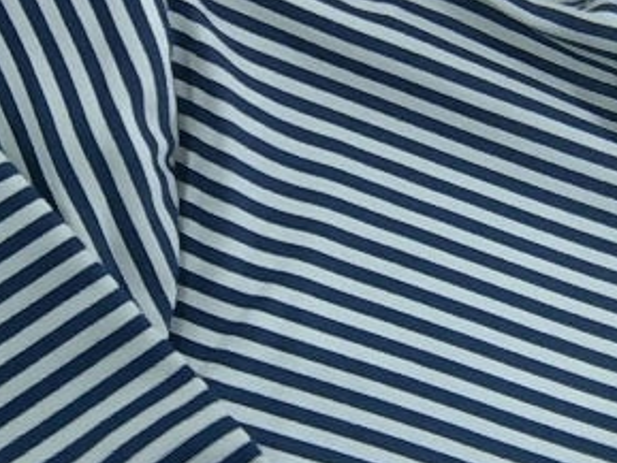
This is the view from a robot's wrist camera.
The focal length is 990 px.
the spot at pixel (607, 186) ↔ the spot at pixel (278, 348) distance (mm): 87
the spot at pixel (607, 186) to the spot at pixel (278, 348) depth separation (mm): 32
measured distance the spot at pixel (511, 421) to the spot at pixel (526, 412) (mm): 4
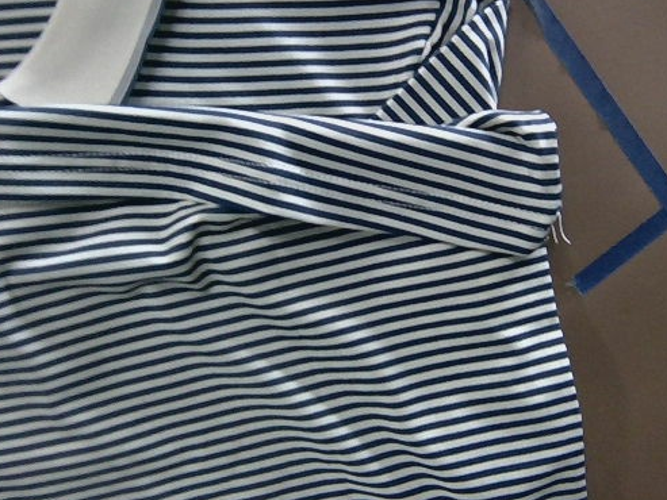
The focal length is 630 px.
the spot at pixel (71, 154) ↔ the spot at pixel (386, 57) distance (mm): 143
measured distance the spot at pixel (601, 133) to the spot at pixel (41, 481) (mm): 300
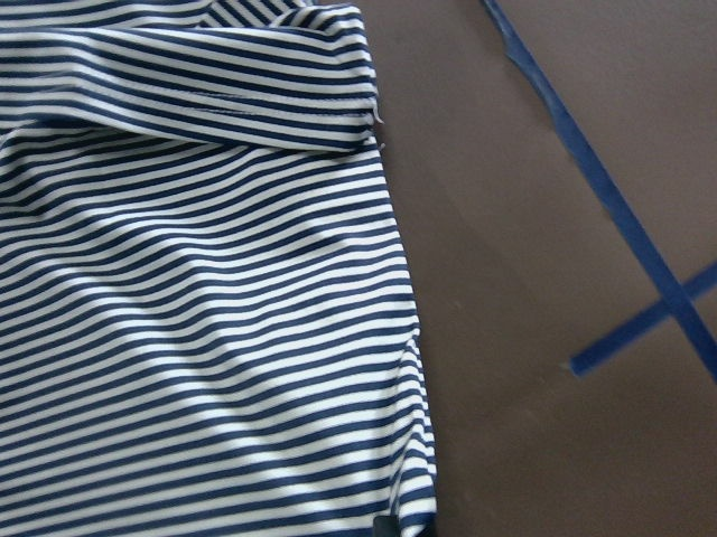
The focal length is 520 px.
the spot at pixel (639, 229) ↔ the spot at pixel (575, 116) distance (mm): 60
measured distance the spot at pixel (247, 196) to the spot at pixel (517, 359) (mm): 147
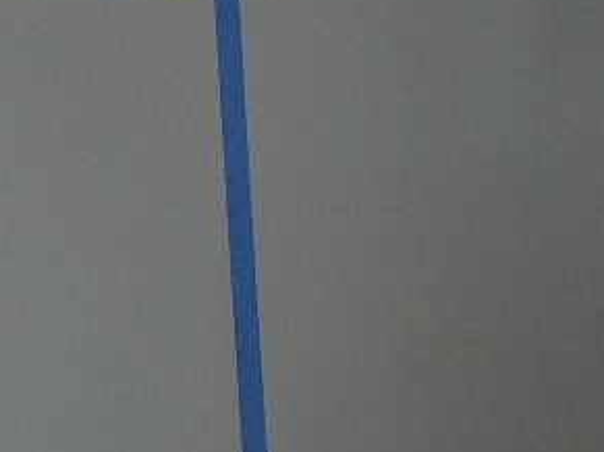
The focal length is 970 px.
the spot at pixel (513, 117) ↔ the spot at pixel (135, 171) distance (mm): 152
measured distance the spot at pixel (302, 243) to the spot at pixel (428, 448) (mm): 97
